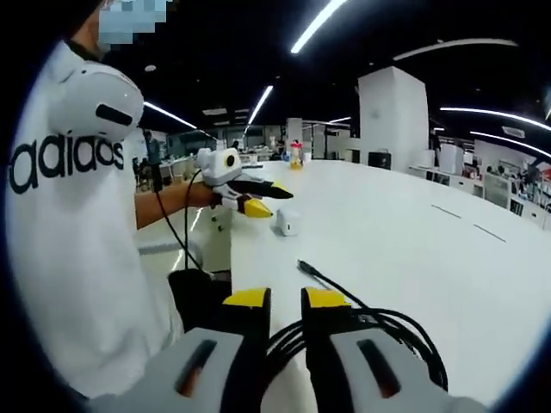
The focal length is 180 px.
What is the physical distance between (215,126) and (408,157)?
587.1 centimetres

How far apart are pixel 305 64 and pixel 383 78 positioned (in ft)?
5.123

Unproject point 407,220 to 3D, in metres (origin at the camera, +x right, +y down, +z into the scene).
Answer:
(0.282, 0.025, 0.351)

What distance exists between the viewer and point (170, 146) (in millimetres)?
5368

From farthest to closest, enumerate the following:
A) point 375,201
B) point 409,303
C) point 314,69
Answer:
point 314,69, point 375,201, point 409,303

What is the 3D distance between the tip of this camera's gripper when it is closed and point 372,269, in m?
0.132

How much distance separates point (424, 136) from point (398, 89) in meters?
1.074

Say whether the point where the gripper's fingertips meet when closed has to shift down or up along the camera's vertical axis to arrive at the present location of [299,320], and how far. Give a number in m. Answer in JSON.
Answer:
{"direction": "down", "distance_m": 0.046}

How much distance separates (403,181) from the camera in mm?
818

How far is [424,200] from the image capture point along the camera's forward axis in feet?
1.648

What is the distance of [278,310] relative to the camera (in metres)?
0.158

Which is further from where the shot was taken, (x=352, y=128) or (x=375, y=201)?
(x=352, y=128)

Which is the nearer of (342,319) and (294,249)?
(342,319)

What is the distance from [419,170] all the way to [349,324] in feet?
11.309

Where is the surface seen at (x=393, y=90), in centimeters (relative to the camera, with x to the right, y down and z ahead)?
(188.0, -207.0, 222.6)

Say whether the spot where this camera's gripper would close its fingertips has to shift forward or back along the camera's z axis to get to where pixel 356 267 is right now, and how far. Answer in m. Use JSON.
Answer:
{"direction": "forward", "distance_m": 0.090}

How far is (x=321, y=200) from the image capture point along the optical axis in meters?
0.496

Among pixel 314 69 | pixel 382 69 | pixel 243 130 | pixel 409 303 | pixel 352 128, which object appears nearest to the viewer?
pixel 409 303

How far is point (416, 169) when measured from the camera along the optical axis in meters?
2.325

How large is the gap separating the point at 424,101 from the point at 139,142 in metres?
7.774

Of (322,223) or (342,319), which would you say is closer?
(342,319)

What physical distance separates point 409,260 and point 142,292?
37.7 cm

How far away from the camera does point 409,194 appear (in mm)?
570

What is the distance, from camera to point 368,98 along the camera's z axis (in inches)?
112.06

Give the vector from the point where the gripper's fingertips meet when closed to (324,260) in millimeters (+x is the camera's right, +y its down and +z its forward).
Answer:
(41, 13, 109)

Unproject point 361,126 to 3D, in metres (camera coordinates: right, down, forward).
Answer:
(1.583, -1.738, 3.291)

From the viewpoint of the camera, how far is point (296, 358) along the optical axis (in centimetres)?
10.6
